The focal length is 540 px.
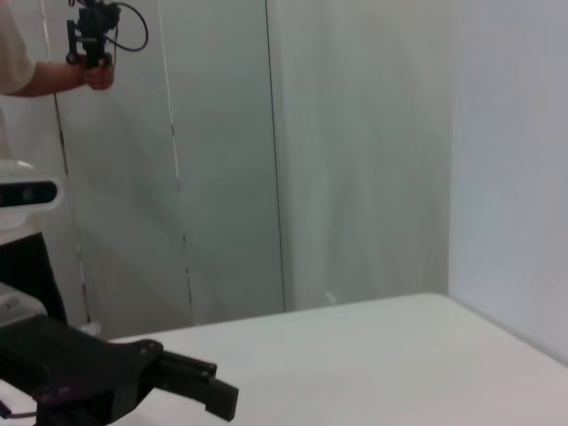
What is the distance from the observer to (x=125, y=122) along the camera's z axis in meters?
1.98

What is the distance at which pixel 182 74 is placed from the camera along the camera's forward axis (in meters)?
2.00

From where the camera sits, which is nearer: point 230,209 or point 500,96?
point 500,96

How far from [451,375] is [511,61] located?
357mm

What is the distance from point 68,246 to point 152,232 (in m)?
0.30

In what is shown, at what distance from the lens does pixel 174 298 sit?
2.13 m

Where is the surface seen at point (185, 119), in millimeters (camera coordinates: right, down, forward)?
(-396, -359, 2032)

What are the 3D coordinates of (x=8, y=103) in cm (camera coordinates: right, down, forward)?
(-96.1, -37.9, 185.2)

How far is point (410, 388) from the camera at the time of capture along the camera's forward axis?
0.55 m

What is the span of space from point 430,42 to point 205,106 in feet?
3.84

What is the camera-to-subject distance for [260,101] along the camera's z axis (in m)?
2.09

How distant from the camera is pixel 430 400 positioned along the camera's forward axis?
0.52 m

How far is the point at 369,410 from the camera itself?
1.674ft

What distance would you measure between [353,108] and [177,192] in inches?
36.17

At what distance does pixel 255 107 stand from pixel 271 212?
42.0cm

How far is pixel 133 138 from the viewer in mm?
1992

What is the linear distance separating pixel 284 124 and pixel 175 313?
0.86 meters

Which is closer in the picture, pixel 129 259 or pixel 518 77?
pixel 518 77

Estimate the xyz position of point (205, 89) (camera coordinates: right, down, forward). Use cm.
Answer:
(-31.9, -47.3, 203.5)

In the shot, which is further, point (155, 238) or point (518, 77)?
point (155, 238)

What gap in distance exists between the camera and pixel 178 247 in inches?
82.66
